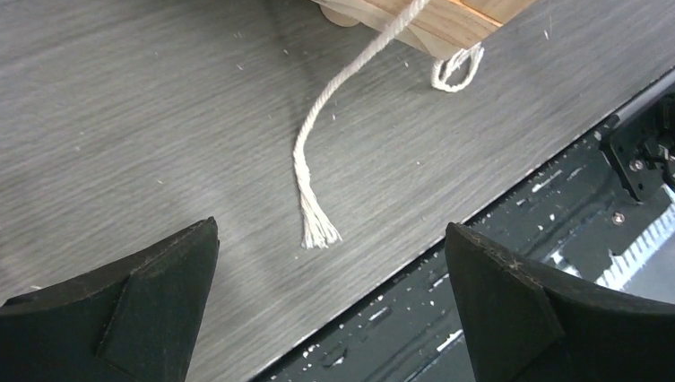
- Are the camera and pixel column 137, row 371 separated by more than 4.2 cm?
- Yep
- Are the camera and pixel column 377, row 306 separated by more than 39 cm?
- Nope
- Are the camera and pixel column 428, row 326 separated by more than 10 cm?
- Yep
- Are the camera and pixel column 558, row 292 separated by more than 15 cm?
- Nope
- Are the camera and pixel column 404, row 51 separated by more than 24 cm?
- Yep
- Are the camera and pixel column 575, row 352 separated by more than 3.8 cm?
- Yep
